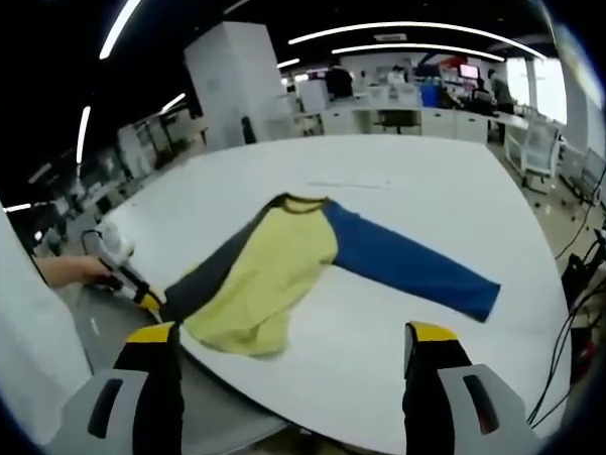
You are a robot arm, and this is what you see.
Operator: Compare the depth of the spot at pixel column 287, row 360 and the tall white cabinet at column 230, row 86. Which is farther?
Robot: The tall white cabinet at column 230, row 86.
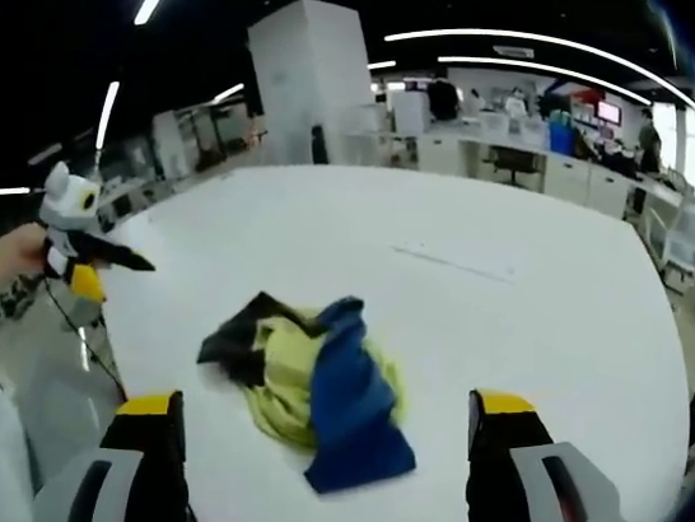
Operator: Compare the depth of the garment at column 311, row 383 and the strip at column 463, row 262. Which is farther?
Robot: The strip.
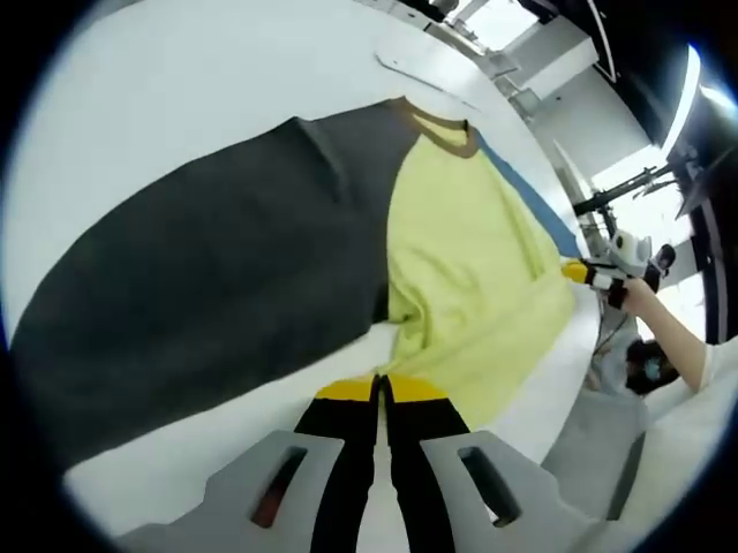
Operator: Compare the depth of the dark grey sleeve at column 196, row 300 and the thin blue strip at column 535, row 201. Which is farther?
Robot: The thin blue strip.
